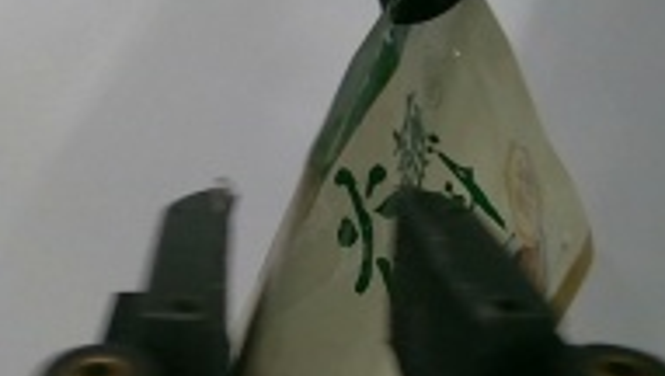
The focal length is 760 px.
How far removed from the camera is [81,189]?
264mm

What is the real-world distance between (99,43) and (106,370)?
0.244 m

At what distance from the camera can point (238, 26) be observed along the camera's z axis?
0.986ft

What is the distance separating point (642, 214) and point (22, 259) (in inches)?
8.41

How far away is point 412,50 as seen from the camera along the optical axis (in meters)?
0.149

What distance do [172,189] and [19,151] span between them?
0.061 metres

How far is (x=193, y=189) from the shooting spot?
26.7cm

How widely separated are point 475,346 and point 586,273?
19.1 centimetres

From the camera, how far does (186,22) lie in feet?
0.985

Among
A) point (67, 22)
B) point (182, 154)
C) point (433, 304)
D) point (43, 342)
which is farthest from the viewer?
point (67, 22)

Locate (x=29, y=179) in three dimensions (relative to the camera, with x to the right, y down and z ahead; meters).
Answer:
(-0.111, -0.003, 0.265)

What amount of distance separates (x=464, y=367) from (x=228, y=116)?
211 millimetres

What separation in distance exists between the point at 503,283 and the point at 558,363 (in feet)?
0.037

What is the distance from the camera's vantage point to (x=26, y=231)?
0.838 ft

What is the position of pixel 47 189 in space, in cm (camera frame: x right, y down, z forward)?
(-10.4, 0.1, 26.3)

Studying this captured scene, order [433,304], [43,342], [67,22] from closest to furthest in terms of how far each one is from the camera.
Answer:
[433,304]
[43,342]
[67,22]

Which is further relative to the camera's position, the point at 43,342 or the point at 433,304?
the point at 43,342

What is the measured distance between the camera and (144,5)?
0.994 feet

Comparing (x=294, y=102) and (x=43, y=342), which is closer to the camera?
(x=43, y=342)

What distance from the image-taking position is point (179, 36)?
29.7 cm

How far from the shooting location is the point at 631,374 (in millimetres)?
77

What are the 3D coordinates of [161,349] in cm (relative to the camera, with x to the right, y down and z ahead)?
(-1.8, 1.7, 7.7)

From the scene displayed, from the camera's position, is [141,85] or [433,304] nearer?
[433,304]
